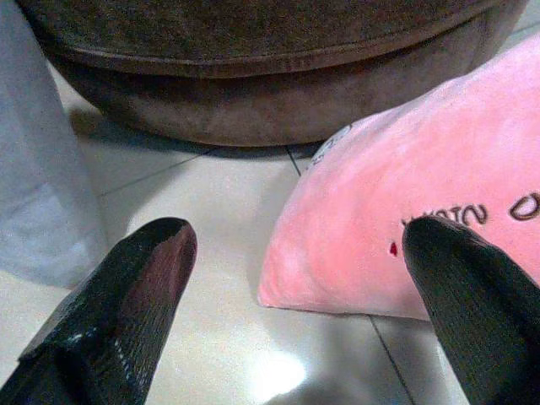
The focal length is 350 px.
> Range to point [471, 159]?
18.6 centimetres
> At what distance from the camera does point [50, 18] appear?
31.8 centimetres
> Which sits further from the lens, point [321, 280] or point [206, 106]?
point [206, 106]
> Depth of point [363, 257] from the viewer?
25.6 centimetres
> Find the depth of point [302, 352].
37.3 centimetres
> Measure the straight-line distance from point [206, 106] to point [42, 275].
27.6 centimetres
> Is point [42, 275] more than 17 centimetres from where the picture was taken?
yes
